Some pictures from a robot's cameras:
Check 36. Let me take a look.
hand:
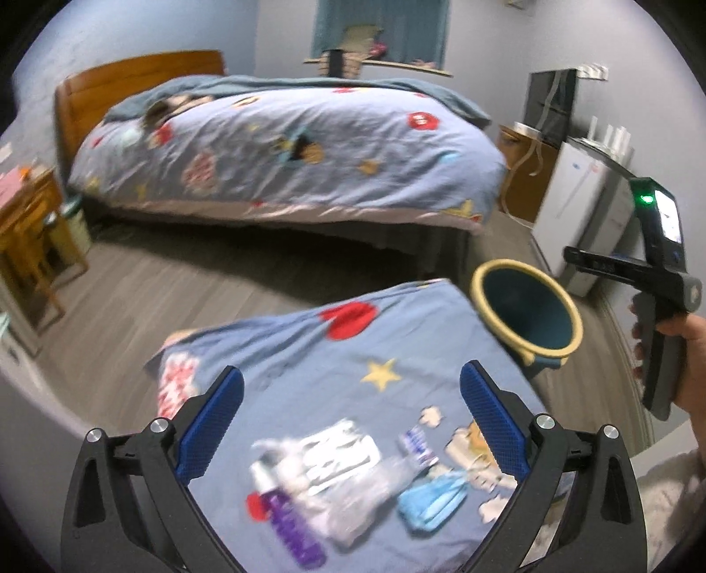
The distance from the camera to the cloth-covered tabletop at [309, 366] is 0.359 m.
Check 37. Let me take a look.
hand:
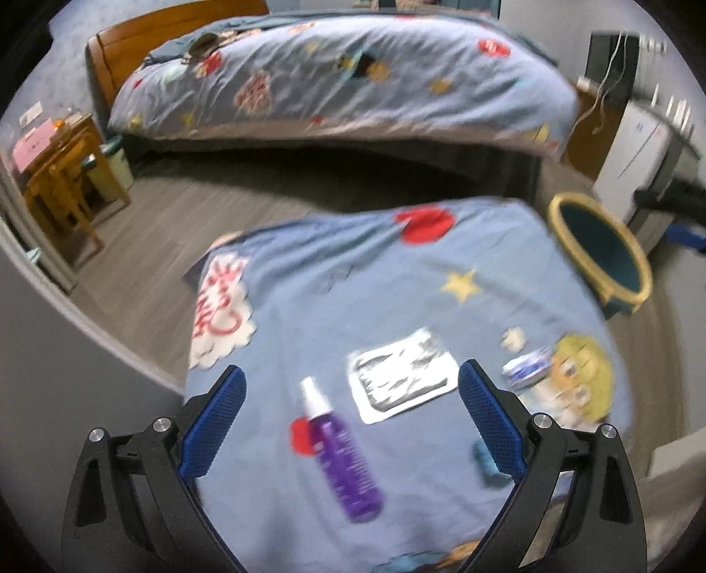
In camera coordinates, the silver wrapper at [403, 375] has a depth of 0.243 m.
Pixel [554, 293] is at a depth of 0.293 m.
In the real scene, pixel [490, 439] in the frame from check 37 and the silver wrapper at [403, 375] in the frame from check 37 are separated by 0.173 m, point to point.
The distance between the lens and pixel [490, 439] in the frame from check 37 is 0.073 m.
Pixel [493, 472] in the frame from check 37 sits 0.182 m from the camera.
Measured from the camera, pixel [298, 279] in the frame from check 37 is 0.306 m away.
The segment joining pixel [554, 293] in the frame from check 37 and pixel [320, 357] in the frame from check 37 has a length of 0.311 m.
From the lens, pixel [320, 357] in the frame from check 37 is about 0.256 m away.
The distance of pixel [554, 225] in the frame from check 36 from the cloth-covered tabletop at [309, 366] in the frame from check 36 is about 1.160 m.
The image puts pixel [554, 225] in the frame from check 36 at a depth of 0.922 m.
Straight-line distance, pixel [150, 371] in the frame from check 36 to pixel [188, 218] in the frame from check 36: 0.681 m.
